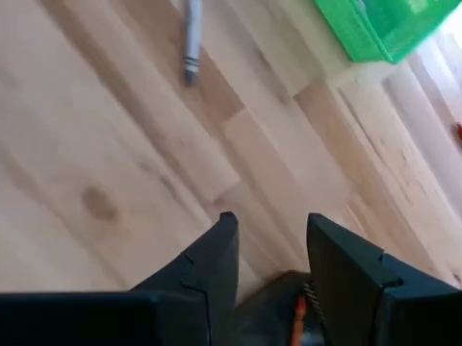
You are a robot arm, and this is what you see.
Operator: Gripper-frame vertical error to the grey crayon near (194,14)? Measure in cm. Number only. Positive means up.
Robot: 8.9
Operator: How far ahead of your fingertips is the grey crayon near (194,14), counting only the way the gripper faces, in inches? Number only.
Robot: 8.1
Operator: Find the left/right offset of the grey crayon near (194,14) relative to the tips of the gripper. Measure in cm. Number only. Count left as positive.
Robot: 5.8
